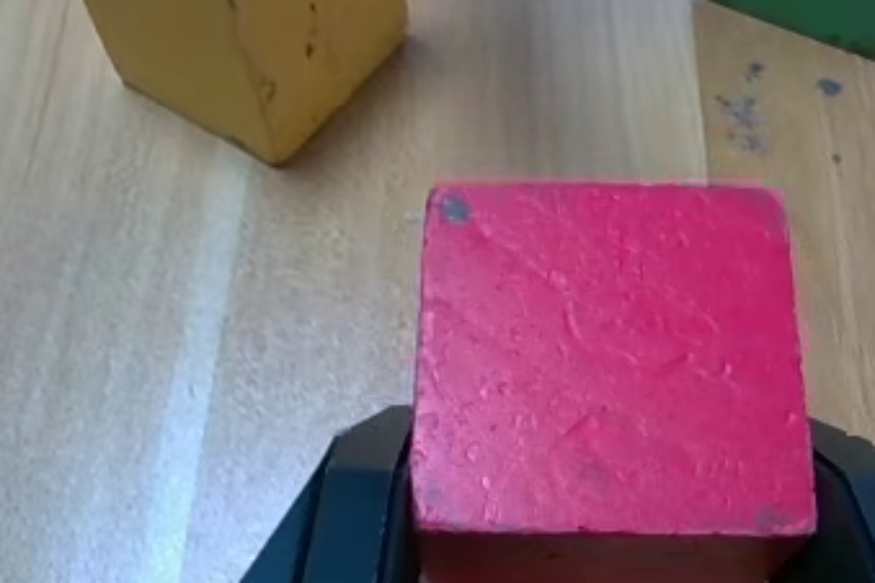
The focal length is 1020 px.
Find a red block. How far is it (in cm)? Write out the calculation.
Pixel: (610, 383)
Endpoints: (416, 398), (806, 398)
Apparent size = 806 − 416 = 390 px
True size ≈ 3.8 cm
Distance from the camera = focal length × true size ÷ apparent size = 1020 × 3.8 ÷ 390 = 9.9 cm
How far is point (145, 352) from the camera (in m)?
0.16
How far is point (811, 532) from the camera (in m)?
0.10
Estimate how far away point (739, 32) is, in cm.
19.8
